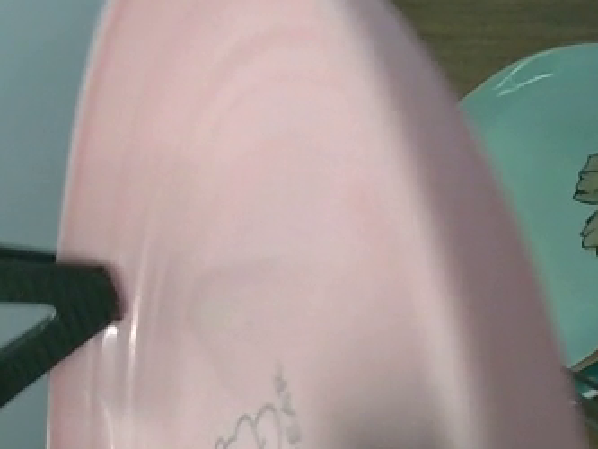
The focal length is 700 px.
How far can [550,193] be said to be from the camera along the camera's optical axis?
370 millimetres

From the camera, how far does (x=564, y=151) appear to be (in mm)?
374

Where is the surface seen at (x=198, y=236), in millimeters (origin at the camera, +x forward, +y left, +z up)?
(165, 23, -3)

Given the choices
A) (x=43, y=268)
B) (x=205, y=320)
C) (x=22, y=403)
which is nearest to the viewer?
(x=205, y=320)

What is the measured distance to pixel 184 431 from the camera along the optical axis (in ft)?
0.563

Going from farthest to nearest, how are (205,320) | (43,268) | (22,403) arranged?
(22,403), (43,268), (205,320)

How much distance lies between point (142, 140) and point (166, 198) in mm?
16

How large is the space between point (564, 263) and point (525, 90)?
115 millimetres

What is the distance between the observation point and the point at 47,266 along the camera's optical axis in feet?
0.638

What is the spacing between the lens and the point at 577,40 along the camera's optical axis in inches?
17.16

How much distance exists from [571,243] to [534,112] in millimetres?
91

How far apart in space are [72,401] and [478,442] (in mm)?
178

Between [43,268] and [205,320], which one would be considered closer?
[205,320]

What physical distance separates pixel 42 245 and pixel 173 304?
498 mm

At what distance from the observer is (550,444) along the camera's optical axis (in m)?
0.062

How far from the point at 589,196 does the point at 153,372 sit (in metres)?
0.252

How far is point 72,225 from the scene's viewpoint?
20.9 cm

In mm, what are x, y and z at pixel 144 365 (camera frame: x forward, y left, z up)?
(196, 42, -39)

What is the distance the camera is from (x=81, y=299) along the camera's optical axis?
0.197 meters

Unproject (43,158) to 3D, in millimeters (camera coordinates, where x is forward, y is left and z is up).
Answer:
(622, 213, 53)

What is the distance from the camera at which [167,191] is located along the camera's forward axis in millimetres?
177

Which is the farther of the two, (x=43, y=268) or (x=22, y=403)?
(x=22, y=403)
